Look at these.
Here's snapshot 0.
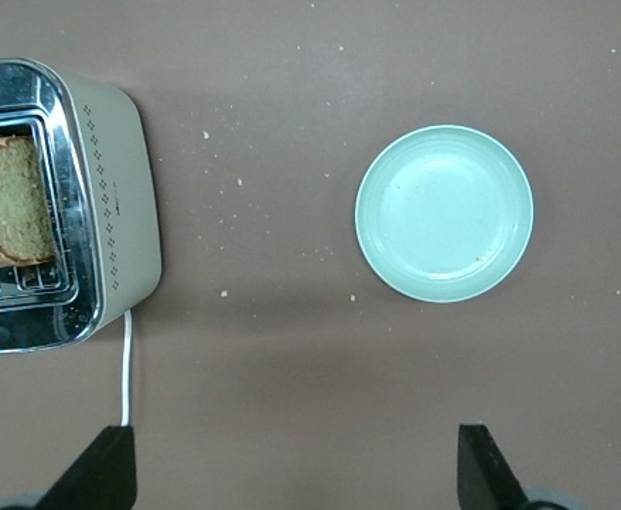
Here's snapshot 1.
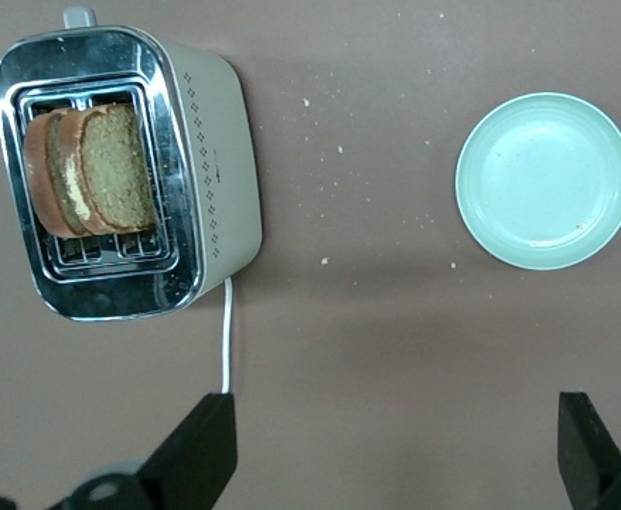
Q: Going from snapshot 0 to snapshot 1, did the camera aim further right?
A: No.
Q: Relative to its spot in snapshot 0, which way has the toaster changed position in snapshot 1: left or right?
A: Right.
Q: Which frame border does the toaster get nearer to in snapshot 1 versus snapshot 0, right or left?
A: Right.
